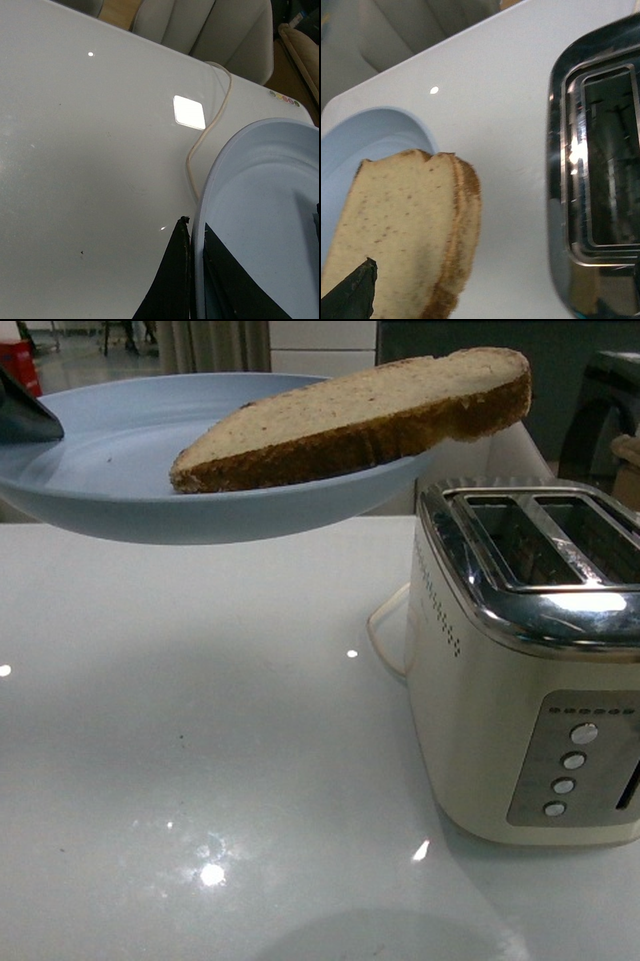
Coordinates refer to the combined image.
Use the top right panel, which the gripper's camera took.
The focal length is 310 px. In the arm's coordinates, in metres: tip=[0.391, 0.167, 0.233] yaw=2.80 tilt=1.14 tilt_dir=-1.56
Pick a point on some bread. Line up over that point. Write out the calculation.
Bread: pixel (409, 236)
Spot straight below the gripper: (602, 310)
Offset right in the image: about -0.061 m
Offset up in the image: about 0.029 m
Image right, in the arm's axes = (cos(yaw), sin(yaw)) = (cos(2.80), sin(2.80)) = (-0.942, 0.335)
Image up, in the arm's axes = (-sin(yaw), cos(yaw)) = (-0.335, -0.942)
Move = offset right * image right + offset up * image up = -0.061 * (-0.942, 0.335) + 0.029 * (-0.335, -0.942) = (0.048, -0.048) m
New position = tip + move = (0.391, 0.167) + (0.048, -0.048) = (0.439, 0.119) m
Distance to move = sqrt(0.048^2 + (-0.048)^2) = 0.068 m
Lined up before the move (within 0.02 m)? 0.068 >= 0.02, so no
